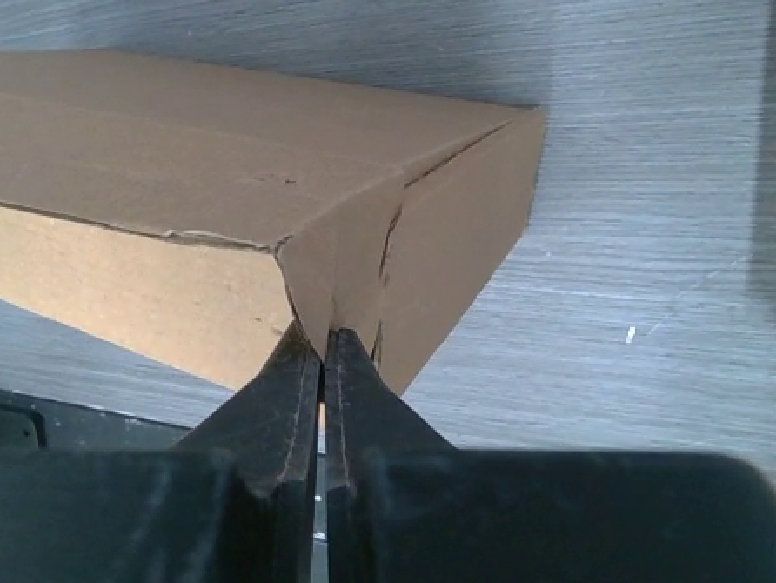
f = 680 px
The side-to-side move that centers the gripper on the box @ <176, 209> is 32 mm to the left.
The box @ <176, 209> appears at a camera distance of 148 mm.
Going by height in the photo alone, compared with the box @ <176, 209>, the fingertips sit lower.
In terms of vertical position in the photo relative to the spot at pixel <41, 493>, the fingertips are further up.
